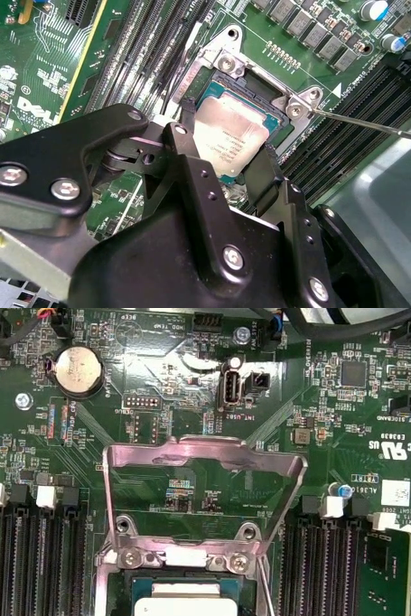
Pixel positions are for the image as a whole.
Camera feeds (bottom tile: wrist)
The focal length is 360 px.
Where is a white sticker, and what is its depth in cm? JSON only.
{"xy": [394, 492], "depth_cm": 16.1}
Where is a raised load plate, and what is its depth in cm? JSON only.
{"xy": [202, 452], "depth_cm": 15.9}
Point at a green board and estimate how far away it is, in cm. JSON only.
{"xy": [149, 362], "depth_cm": 15.9}
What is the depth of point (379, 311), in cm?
17.5
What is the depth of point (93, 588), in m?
0.156
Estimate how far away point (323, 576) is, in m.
0.156
